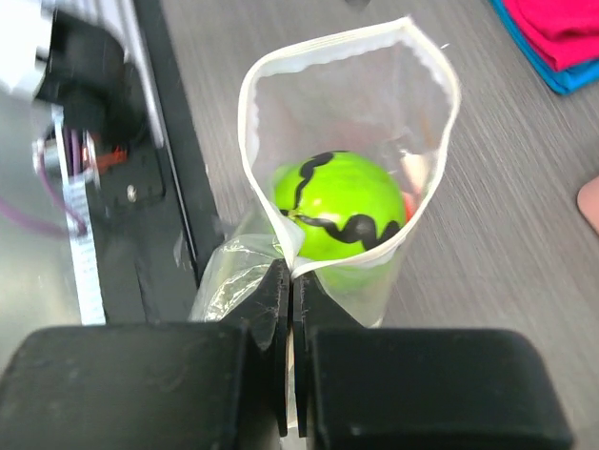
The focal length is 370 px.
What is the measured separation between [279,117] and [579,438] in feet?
1.34

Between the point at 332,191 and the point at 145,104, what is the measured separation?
36.6cm

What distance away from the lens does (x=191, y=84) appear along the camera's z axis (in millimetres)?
470

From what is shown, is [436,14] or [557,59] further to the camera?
[436,14]

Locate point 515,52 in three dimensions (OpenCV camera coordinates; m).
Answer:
(0.273, -0.217, 0.464)

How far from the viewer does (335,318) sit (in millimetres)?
86

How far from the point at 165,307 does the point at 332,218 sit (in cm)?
27.8

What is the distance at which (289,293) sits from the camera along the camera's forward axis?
107 millimetres

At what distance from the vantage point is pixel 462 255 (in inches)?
15.73

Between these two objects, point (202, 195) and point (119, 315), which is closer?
point (119, 315)

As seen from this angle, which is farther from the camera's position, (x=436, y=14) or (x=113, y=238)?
(x=436, y=14)

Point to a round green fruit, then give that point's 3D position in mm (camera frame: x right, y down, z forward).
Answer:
[337,205], at (19, -10, 187)

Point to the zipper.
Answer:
(342, 43)

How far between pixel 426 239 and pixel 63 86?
37.7 cm

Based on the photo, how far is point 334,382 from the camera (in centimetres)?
3.3

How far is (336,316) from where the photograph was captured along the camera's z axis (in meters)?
0.09

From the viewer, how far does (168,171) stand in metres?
0.44

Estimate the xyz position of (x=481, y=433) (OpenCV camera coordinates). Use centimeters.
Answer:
(1.5, 1.7, 2.9)

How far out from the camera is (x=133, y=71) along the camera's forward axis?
471mm
